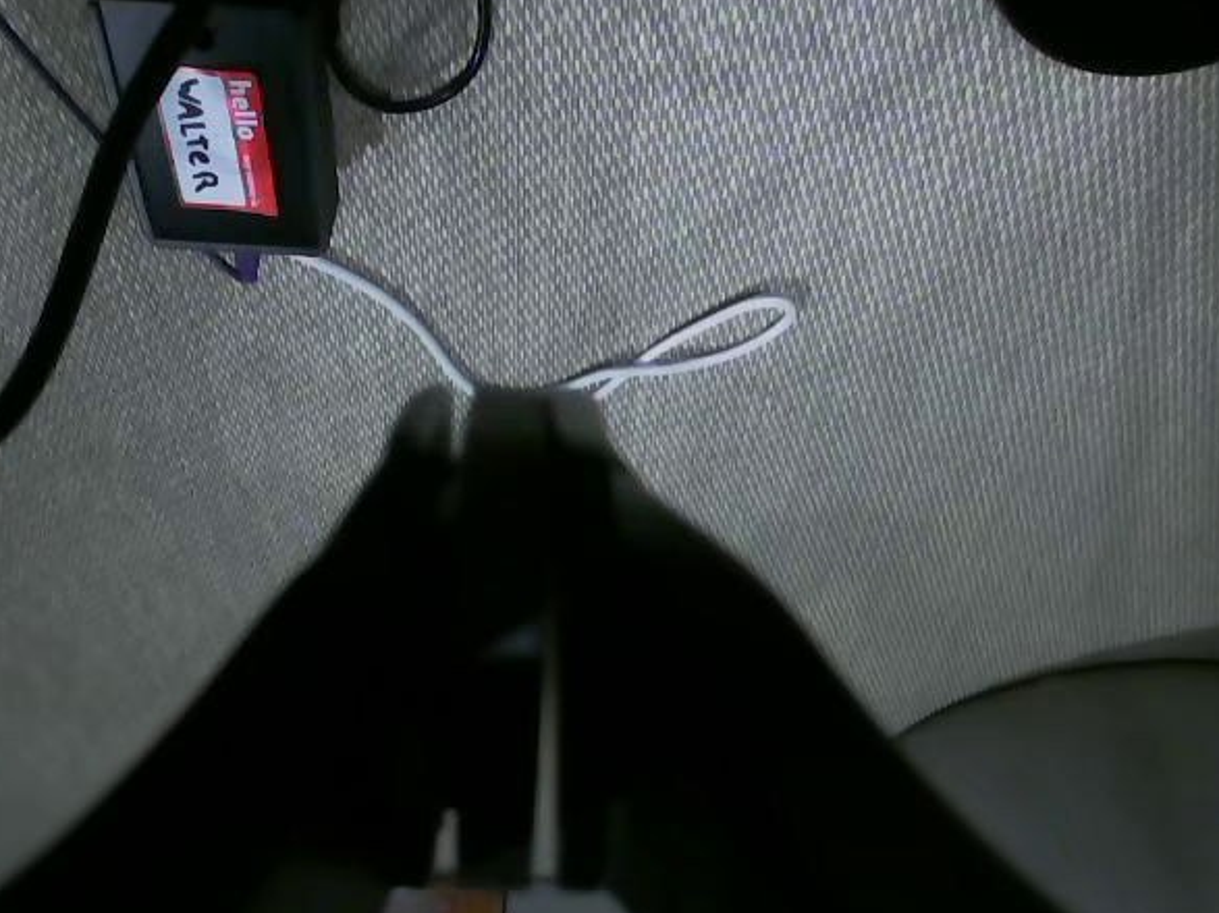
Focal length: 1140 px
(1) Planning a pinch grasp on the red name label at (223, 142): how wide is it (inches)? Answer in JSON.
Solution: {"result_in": 1.9}
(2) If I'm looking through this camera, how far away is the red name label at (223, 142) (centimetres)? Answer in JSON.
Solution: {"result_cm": 54.8}
